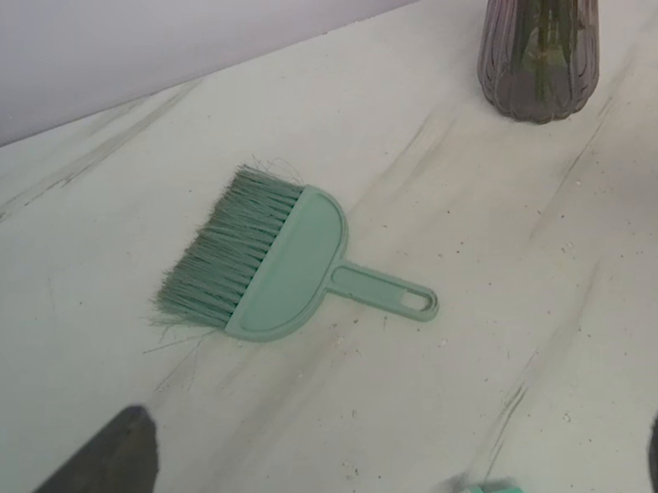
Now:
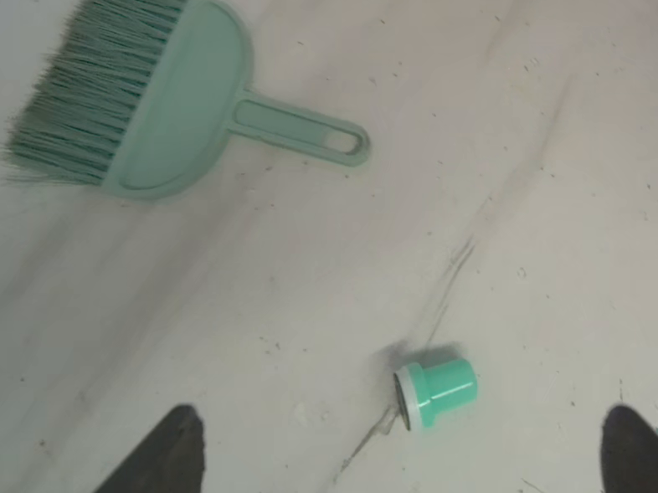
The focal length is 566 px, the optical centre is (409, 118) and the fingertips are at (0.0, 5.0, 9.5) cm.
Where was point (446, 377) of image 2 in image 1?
out of view
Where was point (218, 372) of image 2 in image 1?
out of view
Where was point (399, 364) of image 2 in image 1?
[462, 489]
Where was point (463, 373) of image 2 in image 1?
out of view
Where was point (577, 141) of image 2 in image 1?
[608, 308]
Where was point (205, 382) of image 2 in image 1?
out of view
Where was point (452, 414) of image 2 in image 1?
out of view
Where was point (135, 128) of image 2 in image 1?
[255, 284]
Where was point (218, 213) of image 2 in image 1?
[314, 355]
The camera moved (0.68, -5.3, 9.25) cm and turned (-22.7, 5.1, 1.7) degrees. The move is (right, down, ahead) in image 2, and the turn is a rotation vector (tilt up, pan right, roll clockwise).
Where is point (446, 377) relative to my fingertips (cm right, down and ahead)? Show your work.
Match in image 1: out of view, so can't triangulate
Depth by eye ≈ 25.4 cm
Right of the camera ≈ 1.7 cm
Down from the camera ≈ 10.9 cm
Offset = (right, down, depth) - fingertips = (1.7, 10.9, 25.4) - (0.0, 5.0, 9.5) = (1.7, 5.9, 15.9) cm
If I closed now, would that point be between the fingertips? no
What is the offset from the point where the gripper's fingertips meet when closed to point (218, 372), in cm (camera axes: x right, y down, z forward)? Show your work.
Match in image 1: out of view, so can't triangulate
Depth by eye ≈ 27.7 cm
Right of the camera ≈ -9.3 cm
Down from the camera ≈ 11.7 cm
Offset = (right, down, depth) - fingertips = (-9.3, 11.7, 27.7) - (0.0, 5.0, 9.5) = (-9.3, 6.7, 18.2) cm
If I closed now, would that point be between the fingertips? no
